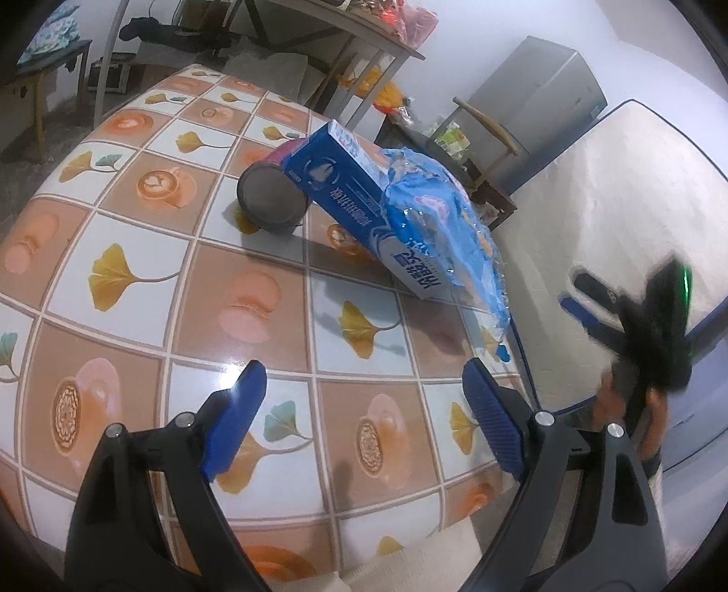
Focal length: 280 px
Determine the additional camera distance of the surface at 484,175 over the surface at 134,346. I need it in inches.
Answer: Around 42.3 inches
how much further back is the surface at 512,278 compared to the surface at 507,441
I need it in inches.
Answer: Around 59.2 inches
depth of the surface at 297,450
I need it in inches.
Answer: Around 5.6 inches
Which is closer to the camera if you compare the surface at 563,237 and the surface at 204,111?
Answer: The surface at 204,111
